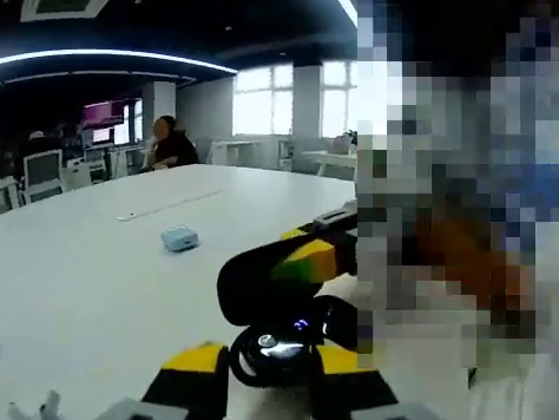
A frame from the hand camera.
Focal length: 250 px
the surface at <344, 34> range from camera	310 cm
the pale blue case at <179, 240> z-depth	33 cm
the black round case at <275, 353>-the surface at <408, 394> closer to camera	The black round case at <275, 353>
